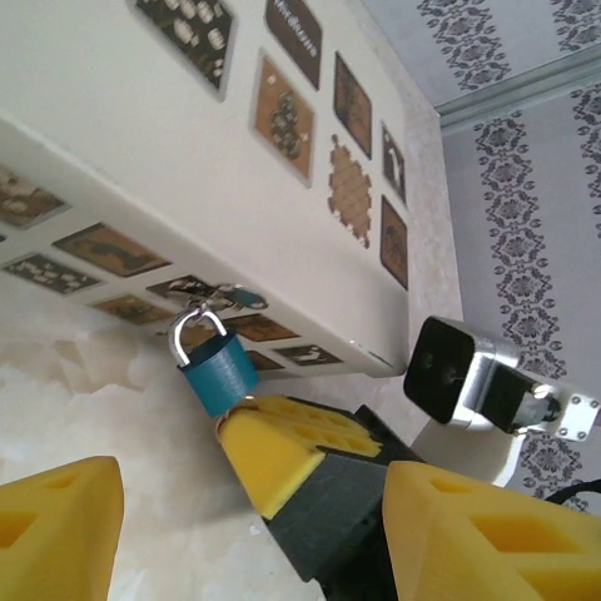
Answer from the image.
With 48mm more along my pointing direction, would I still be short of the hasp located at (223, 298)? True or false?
True.

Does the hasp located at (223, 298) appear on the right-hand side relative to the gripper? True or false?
False.

